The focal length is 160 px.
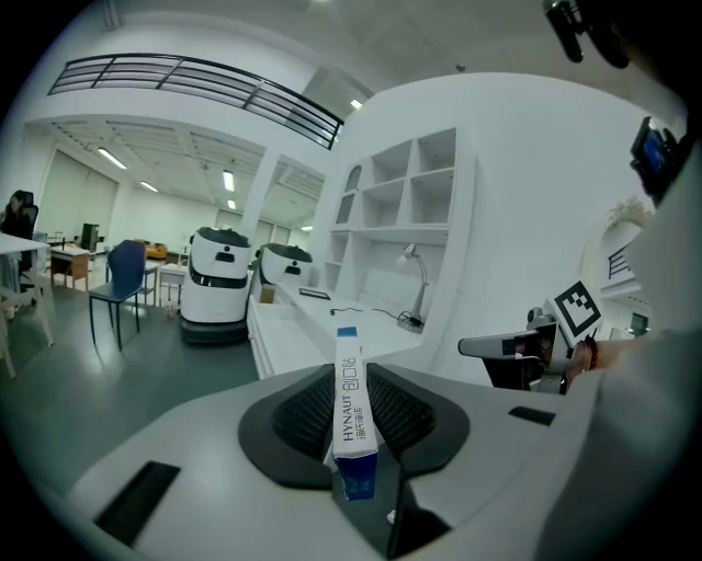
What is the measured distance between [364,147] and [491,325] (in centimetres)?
210.1

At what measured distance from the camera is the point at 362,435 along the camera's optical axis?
7.3 cm

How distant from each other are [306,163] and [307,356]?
8.521ft

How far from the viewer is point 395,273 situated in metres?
1.107

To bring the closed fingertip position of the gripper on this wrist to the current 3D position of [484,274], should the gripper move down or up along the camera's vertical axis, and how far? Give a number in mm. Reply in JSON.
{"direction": "up", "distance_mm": 89}

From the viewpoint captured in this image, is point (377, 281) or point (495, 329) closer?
point (495, 329)

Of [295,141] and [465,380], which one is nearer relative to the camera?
[465,380]

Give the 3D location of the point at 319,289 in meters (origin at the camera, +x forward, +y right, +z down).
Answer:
(1.310, -0.254, 0.065)

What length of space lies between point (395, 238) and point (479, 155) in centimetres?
76.6

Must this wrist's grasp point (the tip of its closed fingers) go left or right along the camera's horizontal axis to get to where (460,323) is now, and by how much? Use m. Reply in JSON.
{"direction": "right", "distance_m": 0.547}

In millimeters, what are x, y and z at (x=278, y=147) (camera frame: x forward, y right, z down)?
(1809, -1014, -1865)

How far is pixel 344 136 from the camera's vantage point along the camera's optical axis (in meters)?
2.081

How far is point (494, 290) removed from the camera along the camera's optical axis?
0.642 metres

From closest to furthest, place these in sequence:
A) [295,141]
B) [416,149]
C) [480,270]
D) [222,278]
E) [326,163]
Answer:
[480,270], [416,149], [222,278], [295,141], [326,163]

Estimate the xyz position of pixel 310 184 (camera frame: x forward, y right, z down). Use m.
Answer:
(2.880, -0.779, -1.878)

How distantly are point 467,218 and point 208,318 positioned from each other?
6.596 feet

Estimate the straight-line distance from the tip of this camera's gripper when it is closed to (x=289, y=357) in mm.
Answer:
523

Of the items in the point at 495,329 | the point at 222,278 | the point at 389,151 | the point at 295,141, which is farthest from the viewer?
the point at 295,141

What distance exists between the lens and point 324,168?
89.73 inches

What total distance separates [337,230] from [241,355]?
4.532ft

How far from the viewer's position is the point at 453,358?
0.731 meters

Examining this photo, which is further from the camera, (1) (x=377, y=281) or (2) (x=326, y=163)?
(2) (x=326, y=163)

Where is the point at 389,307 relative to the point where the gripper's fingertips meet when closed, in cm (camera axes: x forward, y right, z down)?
(98.7, 25.3, 12.1)

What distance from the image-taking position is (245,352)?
132.2 cm

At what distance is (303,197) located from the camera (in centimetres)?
354.0

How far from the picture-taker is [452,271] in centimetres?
68.8

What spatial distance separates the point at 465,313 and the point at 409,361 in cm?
39.2
